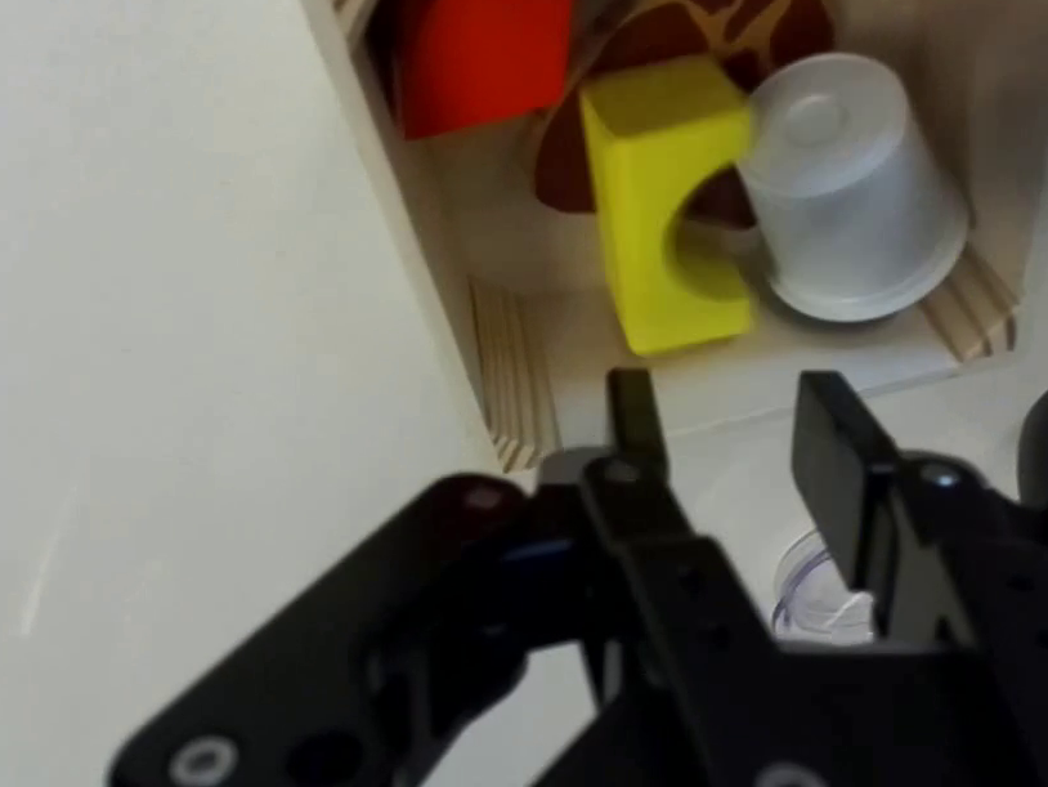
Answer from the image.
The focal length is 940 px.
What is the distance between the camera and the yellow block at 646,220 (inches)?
Roughly 8.1 in

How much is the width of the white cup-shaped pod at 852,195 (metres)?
Roughly 0.039 m

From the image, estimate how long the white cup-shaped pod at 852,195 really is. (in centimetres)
Roughly 6.1 cm

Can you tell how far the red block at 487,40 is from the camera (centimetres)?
Roughly 17.2 cm

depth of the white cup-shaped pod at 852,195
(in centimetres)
Roughly 19.6 cm

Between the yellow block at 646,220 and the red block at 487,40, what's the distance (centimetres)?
Roughly 5.5 cm

